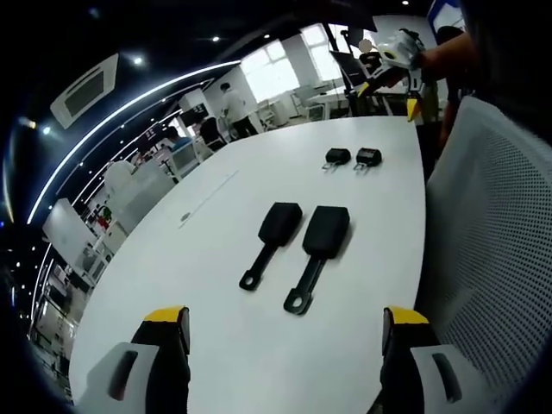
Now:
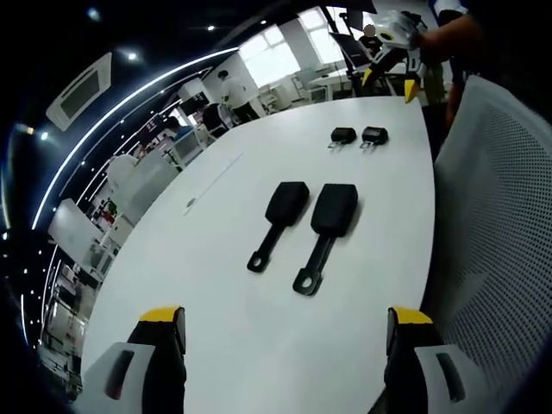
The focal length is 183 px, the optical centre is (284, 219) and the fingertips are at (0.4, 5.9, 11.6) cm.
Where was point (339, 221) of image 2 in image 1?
[330, 243]
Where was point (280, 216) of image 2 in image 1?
[273, 236]
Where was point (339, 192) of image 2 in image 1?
[331, 215]
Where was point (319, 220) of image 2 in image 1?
[311, 241]
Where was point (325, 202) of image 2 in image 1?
[317, 224]
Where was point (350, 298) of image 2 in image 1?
[339, 318]
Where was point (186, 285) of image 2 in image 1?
[179, 297]
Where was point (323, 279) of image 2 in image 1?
[314, 299]
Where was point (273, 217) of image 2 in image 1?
[266, 237]
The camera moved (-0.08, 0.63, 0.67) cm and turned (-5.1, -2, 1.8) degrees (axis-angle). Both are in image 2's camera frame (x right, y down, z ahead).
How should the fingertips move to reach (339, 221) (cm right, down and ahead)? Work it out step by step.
Match in image 1: (330, 243)
Lens distortion: small
With the camera's turn undone = (330, 243) rotated by (5.1, 2, -1.8) degrees = (337, 225)
Parallax in y = 225 − 221 = 4 px, too small to triangulate
Estimated depth ≈ 21.3 cm
Right of the camera ≈ 6.6 cm
Down from the camera ≈ 0.3 cm
Offset = (right, down, depth) − fingertips = (6.6, 0.3, 21.3) − (0.4, 5.9, 11.6) = (6.2, -5.6, 9.7) cm
If I closed now, would that point be between the fingertips? no
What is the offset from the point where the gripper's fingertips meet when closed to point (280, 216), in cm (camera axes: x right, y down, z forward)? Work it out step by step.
Match in image 1: (273, 236)
Lens distortion: small
With the camera's turn undone = (273, 236) rotated by (5.1, 2, -1.8) degrees = (280, 220)
Parallax in y = 220 − 216 = 4 px, too small to triangulate
Estimated depth ≈ 26.6 cm
Right of the camera = (x − centre x) × depth ÷ focal length = (280 − 284) × 26.6 ÷ 183 = -0.6 cm
Down from the camera = (y − centre y) × depth ÷ focal length = (216 − 219) × 26.6 ÷ 183 = -0.4 cm
Offset = (right, down, depth) − fingertips = (-0.6, -0.4, 26.6) − (0.4, 5.9, 11.6) = (-1.0, -6.3, 15.0) cm
If I closed now, would that point be between the fingertips? no
